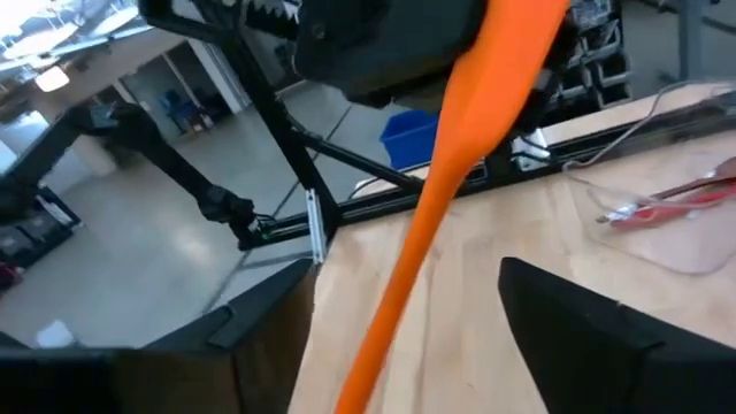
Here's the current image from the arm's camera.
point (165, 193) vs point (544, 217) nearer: point (544, 217)
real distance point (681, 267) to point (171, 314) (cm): 283
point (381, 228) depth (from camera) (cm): 75
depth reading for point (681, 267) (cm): 41
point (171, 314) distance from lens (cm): 257
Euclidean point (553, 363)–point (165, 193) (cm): 592
